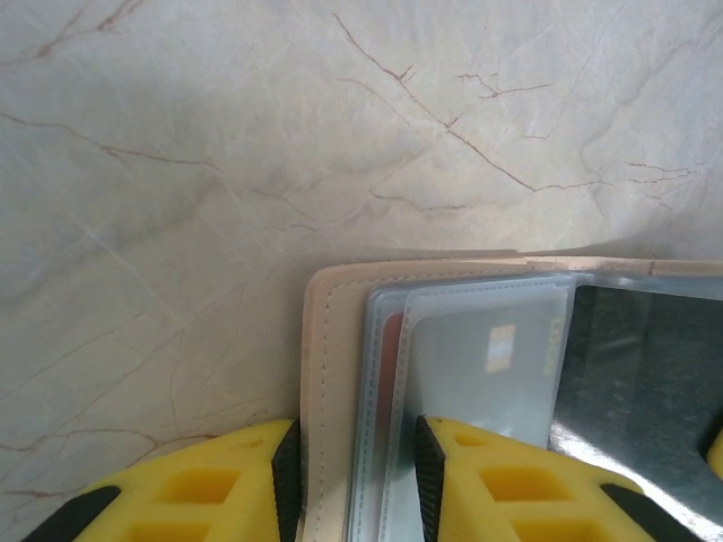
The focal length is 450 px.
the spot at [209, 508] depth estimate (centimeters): 5.7
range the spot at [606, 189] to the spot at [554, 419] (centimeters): 6.5
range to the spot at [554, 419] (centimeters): 12.2
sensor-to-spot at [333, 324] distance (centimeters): 8.6
